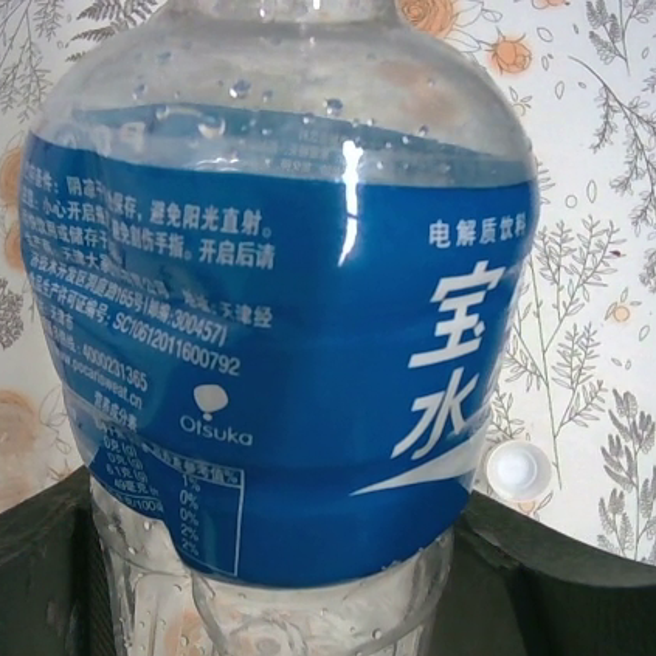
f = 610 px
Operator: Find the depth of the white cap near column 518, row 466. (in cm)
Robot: 30.9
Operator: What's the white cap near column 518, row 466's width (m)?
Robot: 0.032
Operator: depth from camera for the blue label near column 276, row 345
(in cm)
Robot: 5.7
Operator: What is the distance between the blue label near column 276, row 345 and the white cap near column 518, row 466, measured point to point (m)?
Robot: 0.288
